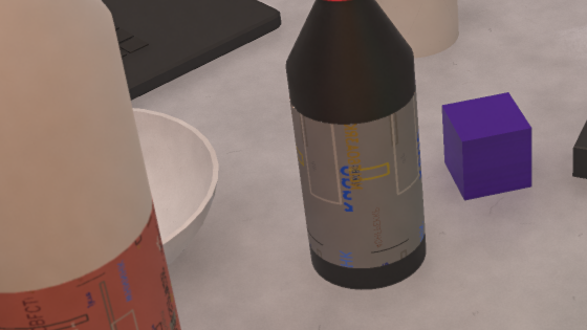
- Could you check if the cube at <487, 146> is closer to the camera than 200 centimetres?
- Yes
- Could you check if the point at <295, 309> is closer to the camera than 30 centimetres?
- No
- Could you check if the point at <389, 14> is closer to the camera than 200 centimetres?
- Yes
- Could you check if the bottle at <356, 130> is closer to the camera than 46 centimetres?
- No
- Could you check if the point at <101, 217> is closer to the camera than 100 centimetres?
- Yes
- Could you check if the point at <299, 222> is closer to the camera than 30 centimetres?
- No
